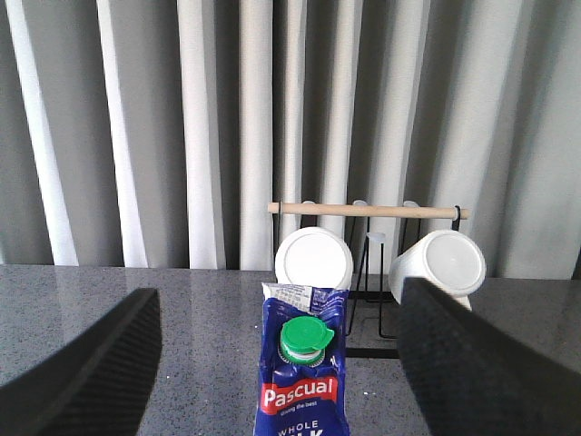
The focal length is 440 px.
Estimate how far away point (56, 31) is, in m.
0.601
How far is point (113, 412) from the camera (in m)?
0.082
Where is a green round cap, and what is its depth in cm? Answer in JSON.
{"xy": [305, 335], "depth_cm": 28.7}
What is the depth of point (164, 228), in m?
0.715
